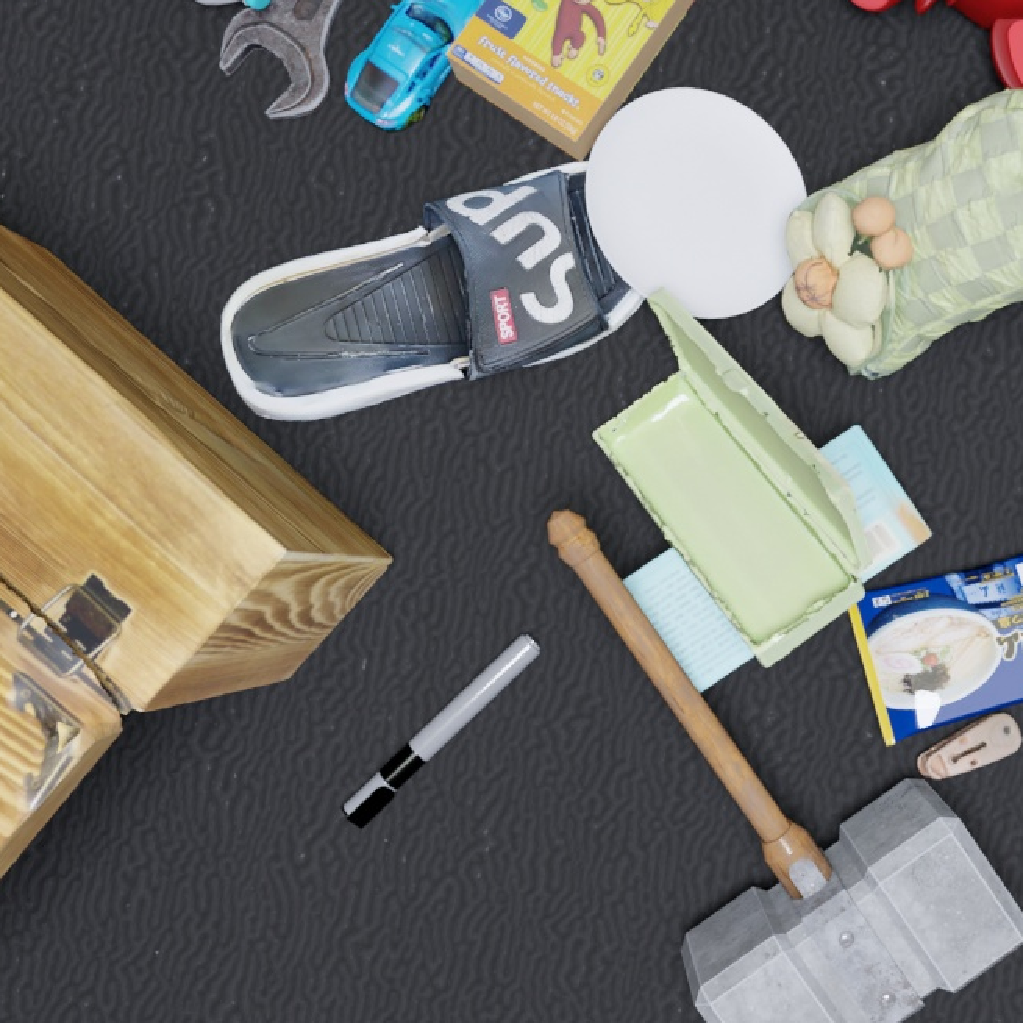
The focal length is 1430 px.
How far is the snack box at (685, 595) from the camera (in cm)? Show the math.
Edges: (661, 636), (897, 479)
Real size across the line of sight ≈ 15.7 cm
Size in pixels = sqrt((897 - 661)^2 + (636 - 479)^2) = 283 px
Distance from the camera = focal length * real size / size in pixels = 1430 * 15.7 / 283 = 79.3 cm
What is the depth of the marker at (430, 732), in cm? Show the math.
Edges: (349, 820), (533, 638)
Real size across the line of sight ≈ 14.5 cm
Size in pixels = sqrt((533 - 349)^2 + (820 - 638)^2) = 259 px
Distance from the camera = focal length * real size / size in pixels = 1430 * 14.5 / 259 = 80.1 cm
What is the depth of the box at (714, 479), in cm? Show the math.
Edges: (646, 299), (862, 585)
Real size across the line of sight ≈ 18.5 cm
Size in pixels = sqrt((862 - 646)^2 + (585 - 299)^2) = 358 px
Distance from the camera = focal length * real size / size in pixels = 1430 * 18.5 / 358 = 73.9 cm
